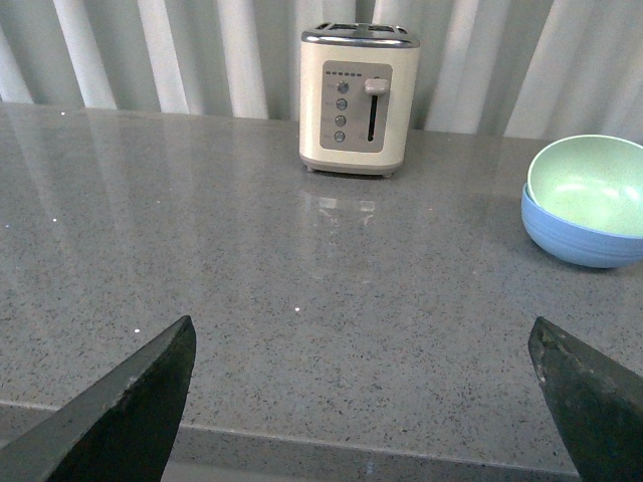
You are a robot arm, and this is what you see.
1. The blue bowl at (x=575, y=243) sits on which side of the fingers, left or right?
Right
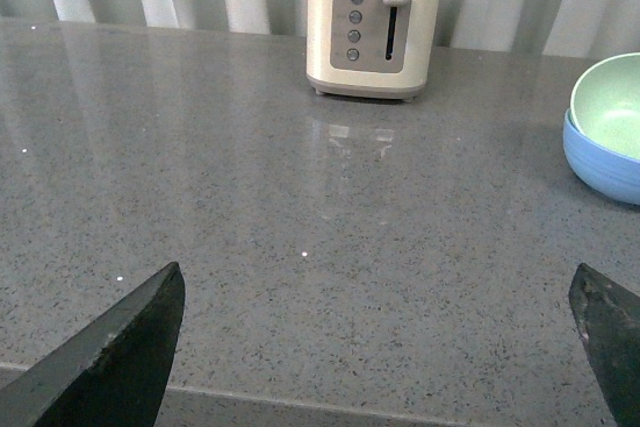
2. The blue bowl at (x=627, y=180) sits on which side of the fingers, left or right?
Right
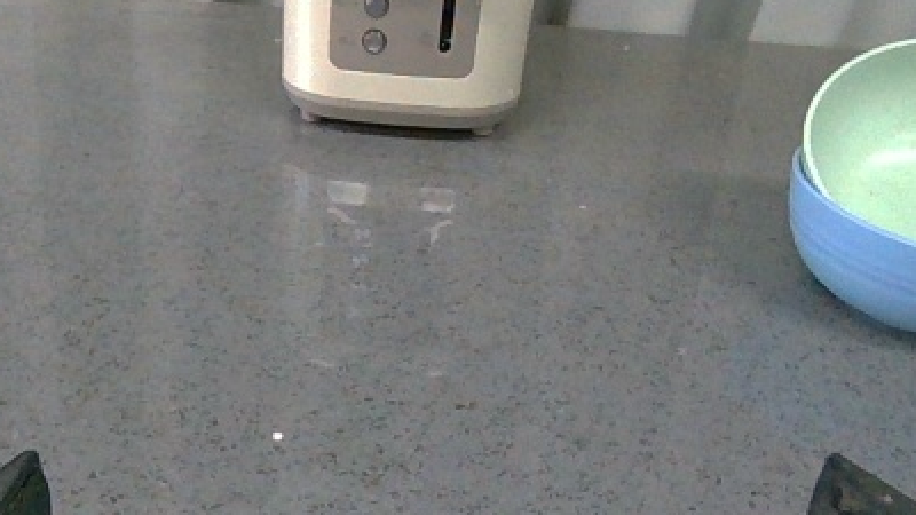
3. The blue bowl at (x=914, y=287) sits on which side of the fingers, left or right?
Right
